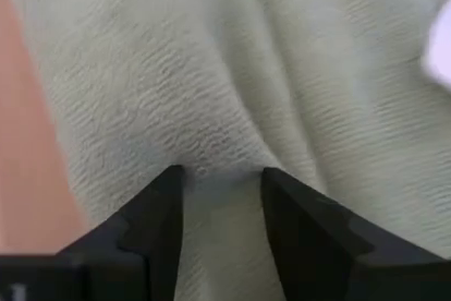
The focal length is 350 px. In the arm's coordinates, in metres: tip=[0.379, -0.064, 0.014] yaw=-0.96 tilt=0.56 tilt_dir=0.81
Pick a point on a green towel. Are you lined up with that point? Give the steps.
Green towel: at (220, 168)
Spot straight below the gripper: (228, 191)
Offset right in the image ≈ -0.002 m
Offset up in the image ≈ 0.008 m
Image right, in the arm's axes = (cos(yaw), sin(yaw)) = (cos(-0.96), sin(-0.96)) = (0.574, -0.819)
Image up, in the arm's axes = (-sin(yaw), cos(yaw)) = (0.819, 0.574)
Move = offset right * image right + offset up * image up = -0.002 * (0.574, -0.819) + 0.008 * (0.819, 0.574) = (0.005, 0.006) m
Goal = tip + move = (0.379, -0.064) + (0.005, 0.006) = (0.384, -0.058) m
Length of the move = sqrt(0.005^2 + 0.006^2) = 0.008 m
Lined up (within 0.02 m)? 0.008 < 0.02, so yes
